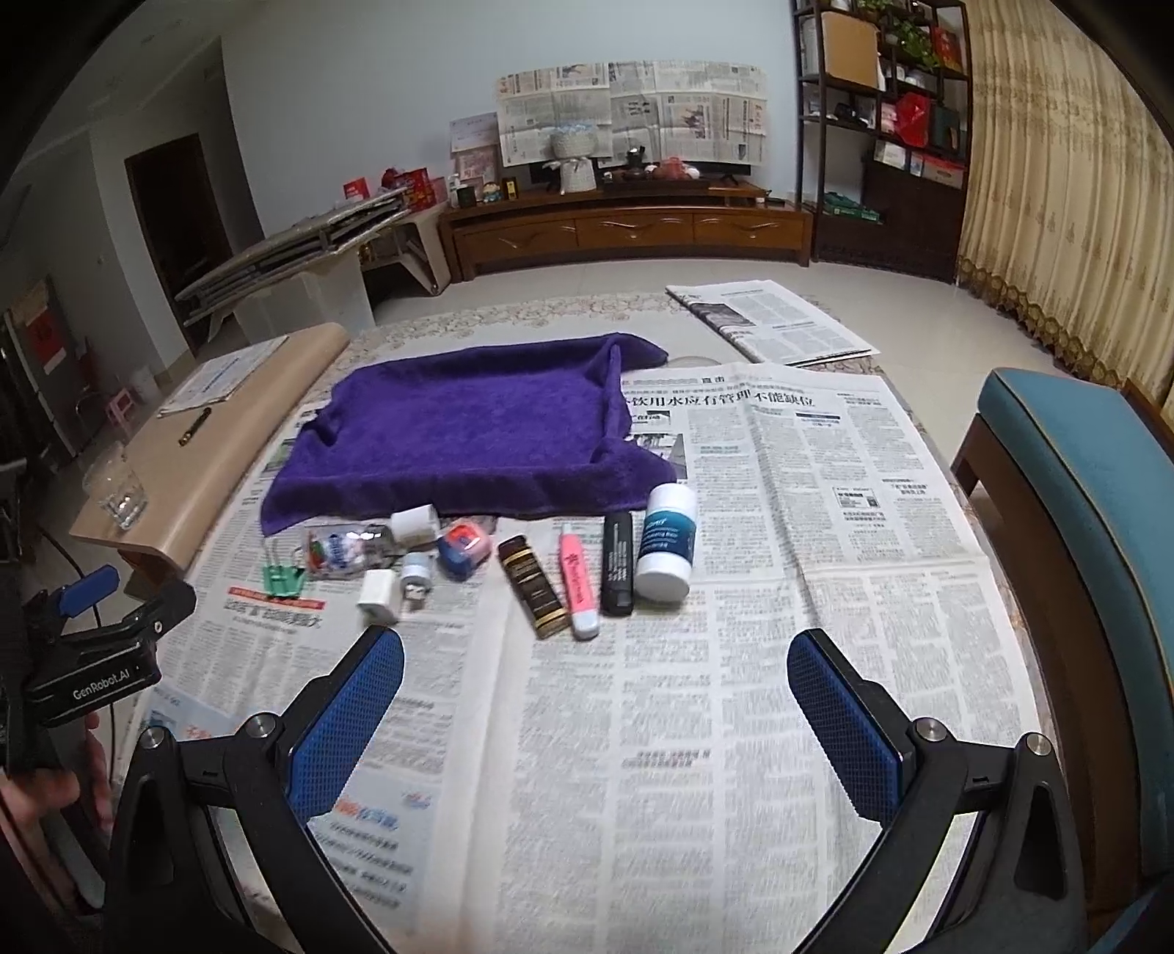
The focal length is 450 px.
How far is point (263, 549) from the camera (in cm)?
35.5
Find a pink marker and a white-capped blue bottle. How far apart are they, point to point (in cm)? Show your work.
Pink marker: pixel (580, 597), depth ≈ 28.4 cm
White-capped blue bottle: pixel (670, 521), depth ≈ 28.9 cm
Difference in the image plane ≈ 7.5 cm
Depth difference = 28.9 - 28.4 = 0.5 cm
Total distance = √(difference in the image plane² + depth difference²) = √(7.5² + 0.5²) = 7.5 cm
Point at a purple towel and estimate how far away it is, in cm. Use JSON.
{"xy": [507, 428], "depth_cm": 42.4}
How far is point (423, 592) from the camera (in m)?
0.304
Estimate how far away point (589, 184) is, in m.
1.750
